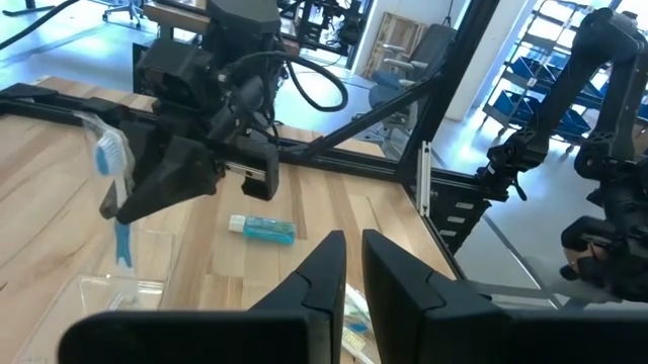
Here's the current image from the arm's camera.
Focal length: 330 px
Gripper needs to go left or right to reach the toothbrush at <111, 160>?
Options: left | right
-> left
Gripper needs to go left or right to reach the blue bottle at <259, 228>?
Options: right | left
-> left
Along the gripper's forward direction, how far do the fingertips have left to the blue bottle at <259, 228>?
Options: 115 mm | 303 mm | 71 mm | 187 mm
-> 303 mm
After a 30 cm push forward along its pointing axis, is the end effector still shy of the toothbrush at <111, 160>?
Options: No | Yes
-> No
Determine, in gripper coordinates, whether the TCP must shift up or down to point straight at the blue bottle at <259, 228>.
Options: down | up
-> down
